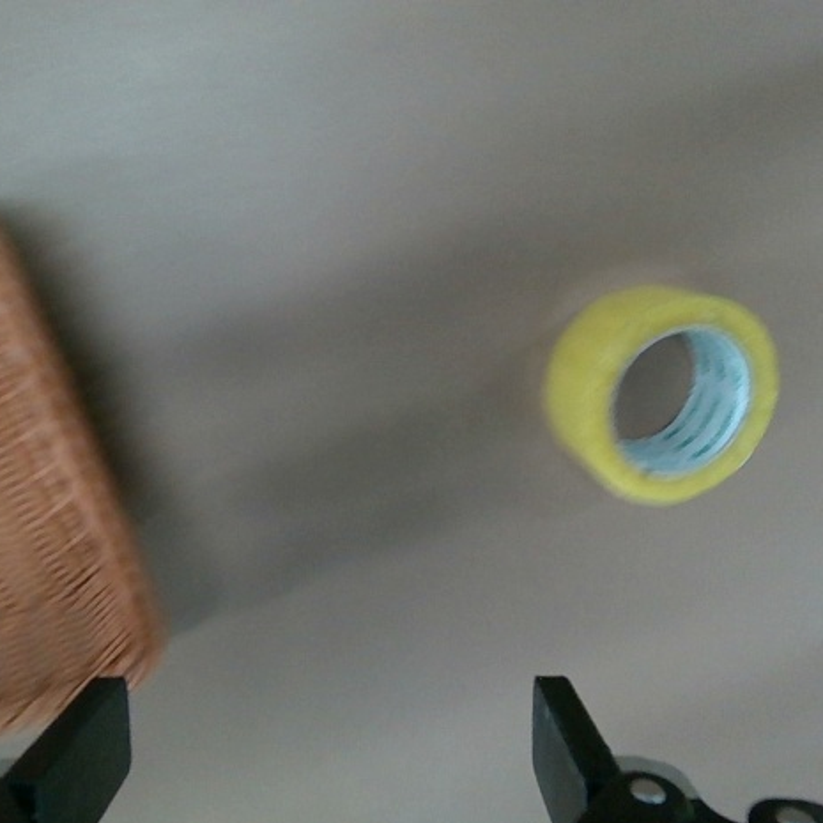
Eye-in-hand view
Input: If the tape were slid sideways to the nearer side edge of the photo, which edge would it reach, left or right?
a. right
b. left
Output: a. right
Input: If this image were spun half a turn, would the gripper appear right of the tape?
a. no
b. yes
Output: b. yes
